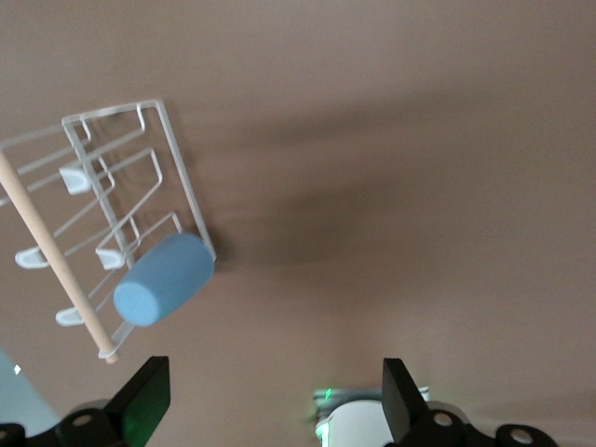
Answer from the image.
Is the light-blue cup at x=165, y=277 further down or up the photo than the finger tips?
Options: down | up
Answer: up
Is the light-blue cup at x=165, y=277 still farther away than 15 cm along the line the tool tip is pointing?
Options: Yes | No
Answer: Yes
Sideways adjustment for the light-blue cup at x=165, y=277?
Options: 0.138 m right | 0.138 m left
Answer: 0.138 m left
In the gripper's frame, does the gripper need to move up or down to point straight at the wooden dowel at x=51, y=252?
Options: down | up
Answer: up
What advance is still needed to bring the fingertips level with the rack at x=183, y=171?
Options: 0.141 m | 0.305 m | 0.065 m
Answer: 0.305 m
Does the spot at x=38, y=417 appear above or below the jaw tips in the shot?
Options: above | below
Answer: below
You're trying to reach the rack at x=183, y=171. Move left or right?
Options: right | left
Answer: left
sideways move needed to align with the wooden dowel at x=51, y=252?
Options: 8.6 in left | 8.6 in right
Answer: 8.6 in left
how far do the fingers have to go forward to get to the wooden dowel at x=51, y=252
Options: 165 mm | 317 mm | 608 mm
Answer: 165 mm
